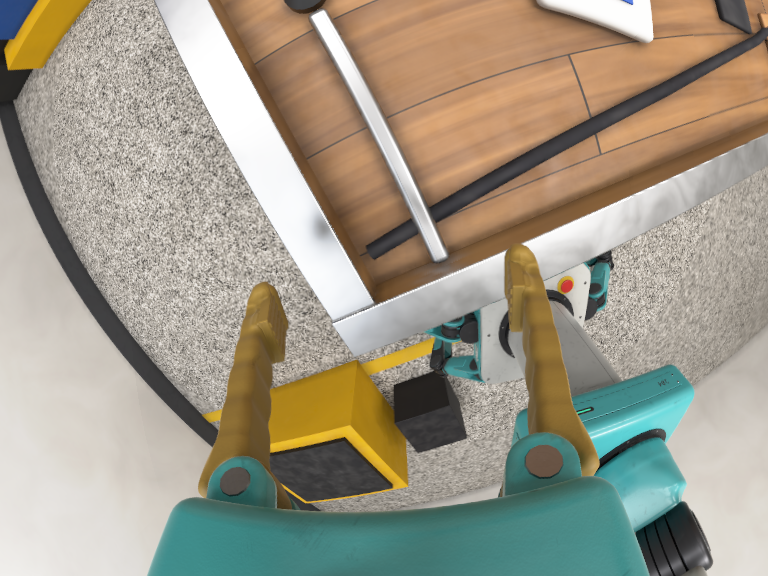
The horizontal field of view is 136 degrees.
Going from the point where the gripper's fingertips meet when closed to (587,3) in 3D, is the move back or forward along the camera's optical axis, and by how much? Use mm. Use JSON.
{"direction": "back", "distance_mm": 32}

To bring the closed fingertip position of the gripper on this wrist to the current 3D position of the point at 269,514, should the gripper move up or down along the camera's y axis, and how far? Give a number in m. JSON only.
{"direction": "down", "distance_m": 0.046}

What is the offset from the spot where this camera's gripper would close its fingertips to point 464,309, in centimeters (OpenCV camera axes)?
(6.0, 1.7, 7.2)

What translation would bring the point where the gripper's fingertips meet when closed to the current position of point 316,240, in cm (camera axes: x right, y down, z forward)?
(-5.2, -3.4, 5.2)

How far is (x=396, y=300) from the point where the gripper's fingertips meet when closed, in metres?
0.07

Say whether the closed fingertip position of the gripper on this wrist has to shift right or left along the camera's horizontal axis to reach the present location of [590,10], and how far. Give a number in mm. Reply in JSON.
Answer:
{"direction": "right", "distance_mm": 156}

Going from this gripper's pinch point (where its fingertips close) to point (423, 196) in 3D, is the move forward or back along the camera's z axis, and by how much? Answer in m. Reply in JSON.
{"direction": "forward", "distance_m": 0.056}

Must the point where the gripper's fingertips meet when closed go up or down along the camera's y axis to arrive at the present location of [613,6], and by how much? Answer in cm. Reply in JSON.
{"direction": "up", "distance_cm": 22.6}

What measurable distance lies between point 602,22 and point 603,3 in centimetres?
1.8

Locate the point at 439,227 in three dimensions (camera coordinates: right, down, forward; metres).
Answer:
(0.045, -0.049, 0.255)

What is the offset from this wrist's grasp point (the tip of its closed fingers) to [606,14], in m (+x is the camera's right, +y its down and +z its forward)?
(0.172, -0.216, -0.031)

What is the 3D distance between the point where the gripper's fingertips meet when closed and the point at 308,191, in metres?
0.09

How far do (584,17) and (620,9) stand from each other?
4.0cm

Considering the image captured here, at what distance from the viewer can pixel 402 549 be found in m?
0.04

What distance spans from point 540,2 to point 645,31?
0.10 meters

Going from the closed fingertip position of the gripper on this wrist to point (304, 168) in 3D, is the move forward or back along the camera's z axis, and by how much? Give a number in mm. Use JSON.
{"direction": "forward", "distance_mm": 39}

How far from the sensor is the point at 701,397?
4.607ft

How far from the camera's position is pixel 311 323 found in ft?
4.05

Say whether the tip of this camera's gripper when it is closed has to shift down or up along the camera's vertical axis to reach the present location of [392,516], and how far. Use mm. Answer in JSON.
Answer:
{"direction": "down", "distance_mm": 42}

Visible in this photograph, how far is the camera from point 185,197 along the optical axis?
3.259 feet
